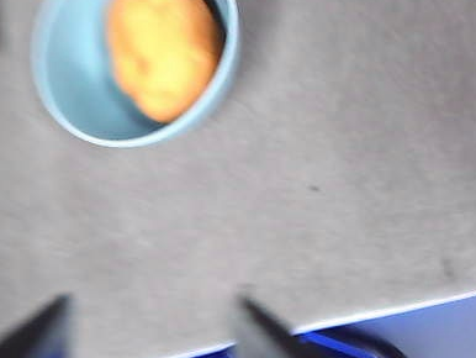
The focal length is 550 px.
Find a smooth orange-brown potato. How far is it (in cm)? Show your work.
Pixel: (163, 30)
Edges: (114, 73), (209, 10)
Apparent size = √((209 − 114)² + (73 − 10)²) = 114 px
Physical size ≈ 6.3 cm
Depth = focal length × physical size ÷ apparent size = 550 × 6.3 ÷ 114 = 30.4 cm
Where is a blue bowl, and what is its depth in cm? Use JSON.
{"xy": [80, 94], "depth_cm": 34.7}
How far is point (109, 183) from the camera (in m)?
0.364
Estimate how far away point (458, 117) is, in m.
0.289
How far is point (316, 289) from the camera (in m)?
0.306
